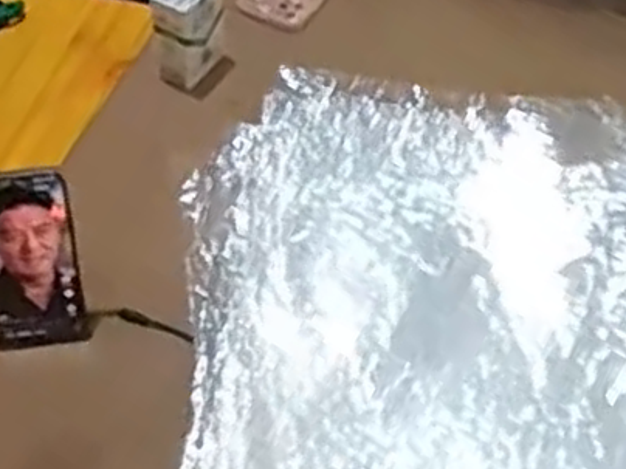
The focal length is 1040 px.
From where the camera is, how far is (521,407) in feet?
1.833

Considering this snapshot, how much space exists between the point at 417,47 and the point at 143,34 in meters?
0.305

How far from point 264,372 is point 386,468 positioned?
0.268 feet

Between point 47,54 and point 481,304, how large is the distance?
69.8 cm

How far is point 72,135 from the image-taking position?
3.577 ft

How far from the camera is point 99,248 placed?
1049 mm

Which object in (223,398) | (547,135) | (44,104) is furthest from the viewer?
(44,104)

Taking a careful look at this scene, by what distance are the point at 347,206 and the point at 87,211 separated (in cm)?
49.4

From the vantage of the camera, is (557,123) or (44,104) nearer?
(557,123)

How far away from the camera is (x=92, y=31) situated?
1.153m

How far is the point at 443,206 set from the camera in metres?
0.622

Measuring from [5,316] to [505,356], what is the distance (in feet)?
1.551

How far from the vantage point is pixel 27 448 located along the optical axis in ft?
2.909

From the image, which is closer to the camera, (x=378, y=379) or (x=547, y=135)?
(x=378, y=379)

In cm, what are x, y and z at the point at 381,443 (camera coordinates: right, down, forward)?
(3.7, 10.7, 55.0)

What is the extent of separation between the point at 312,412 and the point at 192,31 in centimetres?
56.9

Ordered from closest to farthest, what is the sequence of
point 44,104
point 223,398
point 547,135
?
1. point 223,398
2. point 547,135
3. point 44,104

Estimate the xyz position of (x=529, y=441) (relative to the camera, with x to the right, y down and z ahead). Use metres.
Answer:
(0.114, 0.108, 0.550)

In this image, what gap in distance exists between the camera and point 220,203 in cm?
62.0

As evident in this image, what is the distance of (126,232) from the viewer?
1.064 meters

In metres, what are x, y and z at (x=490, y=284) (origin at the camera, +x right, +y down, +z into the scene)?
(0.102, 0.028, 0.597)

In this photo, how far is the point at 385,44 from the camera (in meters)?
1.142
